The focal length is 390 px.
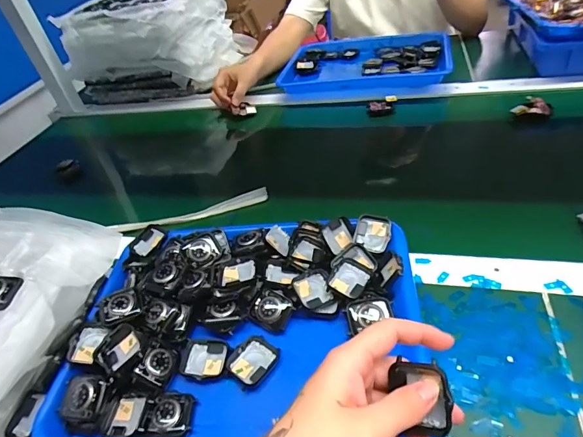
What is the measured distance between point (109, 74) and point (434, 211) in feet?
3.020

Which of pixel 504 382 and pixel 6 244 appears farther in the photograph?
pixel 6 244

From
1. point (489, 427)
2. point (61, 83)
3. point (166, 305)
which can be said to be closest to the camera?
point (489, 427)

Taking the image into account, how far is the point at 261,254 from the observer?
1.395 ft

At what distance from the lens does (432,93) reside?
70.3 cm

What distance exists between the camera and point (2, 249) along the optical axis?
43.3 cm

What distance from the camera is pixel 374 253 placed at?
415 millimetres

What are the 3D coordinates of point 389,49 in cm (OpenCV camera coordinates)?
(20.8, -36.1, 82.9)

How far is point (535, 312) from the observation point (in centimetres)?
36.6

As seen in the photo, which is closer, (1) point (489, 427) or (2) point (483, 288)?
(1) point (489, 427)

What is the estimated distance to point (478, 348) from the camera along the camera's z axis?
346 millimetres

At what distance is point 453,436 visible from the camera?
0.300 m

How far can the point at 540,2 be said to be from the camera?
2.324ft

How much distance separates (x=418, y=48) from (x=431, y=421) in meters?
0.747

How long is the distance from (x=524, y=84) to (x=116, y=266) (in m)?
0.714

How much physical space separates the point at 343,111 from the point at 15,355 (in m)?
0.601

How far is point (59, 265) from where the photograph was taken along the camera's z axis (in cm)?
40.6

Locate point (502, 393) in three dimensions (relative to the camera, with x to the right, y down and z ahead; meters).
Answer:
(0.168, 0.140, 0.319)

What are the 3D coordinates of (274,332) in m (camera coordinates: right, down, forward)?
(-0.017, 0.113, 0.387)

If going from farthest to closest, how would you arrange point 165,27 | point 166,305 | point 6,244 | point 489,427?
point 165,27 → point 6,244 → point 166,305 → point 489,427

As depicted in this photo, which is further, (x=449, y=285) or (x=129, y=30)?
(x=129, y=30)

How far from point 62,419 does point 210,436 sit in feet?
0.427

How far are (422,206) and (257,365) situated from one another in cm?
91.5
